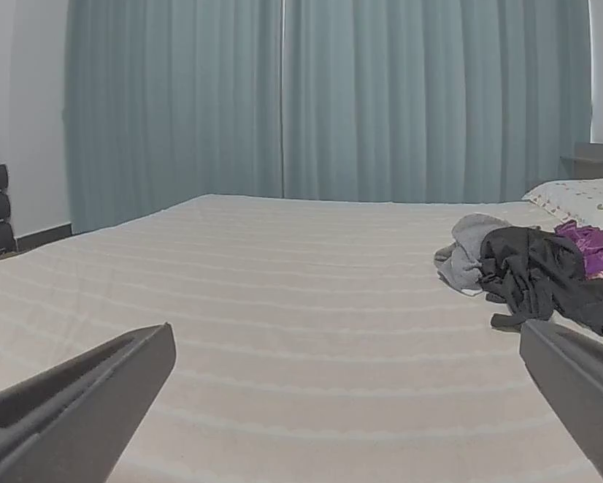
<question>Relative to the point at (139, 261), how far back does the point at (552, 37) sit? [meters]</question>
<answer>0.6</answer>
<question>Relative to the point at (171, 468), how far back does the point at (63, 328) sit? [meters]</question>
<answer>0.2</answer>
<question>How far back from the lens is the point at (226, 1)? [meters]</question>
<answer>1.8</answer>
<question>The point at (261, 158) — depth? [meters]</question>
<answer>2.1</answer>
<question>need distance the point at (171, 468) to the point at (226, 1)
[meters]</question>
<answer>2.2</answer>
<question>Now find how far the point at (261, 158) is from the point at (124, 56). [meters]</question>
<answer>1.1</answer>
<question>How far away from the viewer does the point at (124, 56) sit? [meters]</question>
<answer>2.1</answer>
<question>What's the length of the vector from the point at (552, 37) to the point at (63, 328)? [meters]</question>
<answer>2.2</answer>
